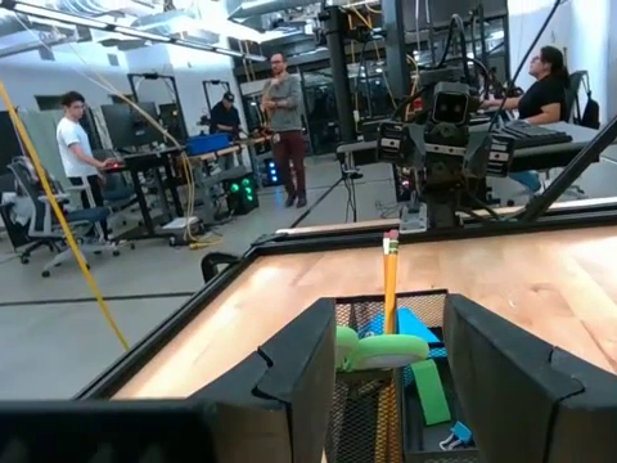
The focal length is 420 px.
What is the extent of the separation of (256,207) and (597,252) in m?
4.64

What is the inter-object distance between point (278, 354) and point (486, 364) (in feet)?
0.13

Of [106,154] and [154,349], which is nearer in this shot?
[154,349]

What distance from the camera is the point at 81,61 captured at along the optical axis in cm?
519.5

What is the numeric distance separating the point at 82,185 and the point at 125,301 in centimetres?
157.9

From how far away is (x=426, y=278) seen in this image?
0.58 metres

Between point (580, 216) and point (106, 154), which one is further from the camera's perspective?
point (106, 154)

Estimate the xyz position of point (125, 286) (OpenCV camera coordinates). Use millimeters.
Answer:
(-1424, 429, 3389)

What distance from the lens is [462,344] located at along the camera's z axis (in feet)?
0.29

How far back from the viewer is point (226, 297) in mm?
652

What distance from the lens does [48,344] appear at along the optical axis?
2627 millimetres

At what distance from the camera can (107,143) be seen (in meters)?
4.33

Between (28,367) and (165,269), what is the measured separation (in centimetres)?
132.0

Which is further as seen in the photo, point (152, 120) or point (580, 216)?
point (152, 120)

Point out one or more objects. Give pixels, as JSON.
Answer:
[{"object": "organizer", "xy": [384, 378]}]

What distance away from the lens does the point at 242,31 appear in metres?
5.25

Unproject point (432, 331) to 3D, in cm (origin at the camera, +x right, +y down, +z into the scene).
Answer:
(13.4, 10.8, 43.8)

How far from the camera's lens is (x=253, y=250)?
81.4cm
